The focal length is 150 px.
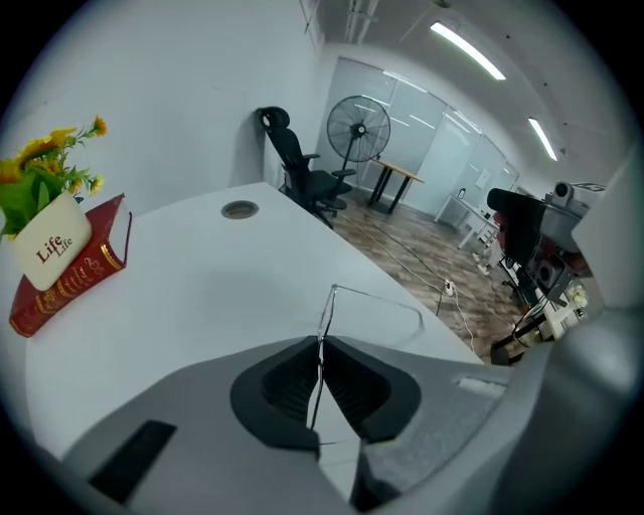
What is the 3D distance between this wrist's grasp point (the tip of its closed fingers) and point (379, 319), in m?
0.096

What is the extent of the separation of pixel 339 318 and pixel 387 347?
6.7 cm

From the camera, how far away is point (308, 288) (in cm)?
18.6

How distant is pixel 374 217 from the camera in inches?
88.83

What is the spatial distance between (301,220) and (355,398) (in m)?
0.267

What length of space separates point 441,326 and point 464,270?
2.748m

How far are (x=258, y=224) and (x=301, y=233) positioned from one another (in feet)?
0.251

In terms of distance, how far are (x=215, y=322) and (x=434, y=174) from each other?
164.26 inches

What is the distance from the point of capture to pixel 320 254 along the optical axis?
0.230 metres

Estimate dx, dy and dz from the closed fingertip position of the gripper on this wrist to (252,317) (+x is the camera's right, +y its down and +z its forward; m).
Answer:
(-0.083, 0.008, 0.035)

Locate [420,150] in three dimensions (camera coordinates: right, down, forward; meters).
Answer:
(2.028, -2.278, 2.458)

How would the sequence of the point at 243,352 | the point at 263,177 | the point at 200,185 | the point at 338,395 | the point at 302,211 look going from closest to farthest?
the point at 338,395
the point at 243,352
the point at 302,211
the point at 200,185
the point at 263,177

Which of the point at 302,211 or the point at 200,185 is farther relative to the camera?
the point at 200,185

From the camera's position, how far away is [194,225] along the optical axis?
0.684 feet

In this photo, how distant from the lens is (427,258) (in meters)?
1.856

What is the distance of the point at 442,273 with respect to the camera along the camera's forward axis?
67.36 inches

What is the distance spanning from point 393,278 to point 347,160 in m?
1.599

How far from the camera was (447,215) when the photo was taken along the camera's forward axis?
314.0 centimetres

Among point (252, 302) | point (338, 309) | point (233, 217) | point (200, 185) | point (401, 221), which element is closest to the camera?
point (252, 302)

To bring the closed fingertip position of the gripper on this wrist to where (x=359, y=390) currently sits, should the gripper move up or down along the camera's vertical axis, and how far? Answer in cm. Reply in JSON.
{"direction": "down", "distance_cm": 1.7}

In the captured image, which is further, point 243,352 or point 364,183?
point 364,183

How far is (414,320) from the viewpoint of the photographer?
18.6 centimetres

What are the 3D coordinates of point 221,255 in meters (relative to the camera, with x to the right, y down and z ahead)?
(-0.138, -0.004, 0.186)

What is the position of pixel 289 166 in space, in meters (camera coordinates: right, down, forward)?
(-0.288, -0.788, 1.159)

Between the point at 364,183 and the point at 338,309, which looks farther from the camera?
the point at 364,183

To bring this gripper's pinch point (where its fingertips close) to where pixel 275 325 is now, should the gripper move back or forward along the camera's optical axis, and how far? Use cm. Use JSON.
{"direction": "forward", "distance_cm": 3.6}

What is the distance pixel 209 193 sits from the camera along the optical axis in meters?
0.281
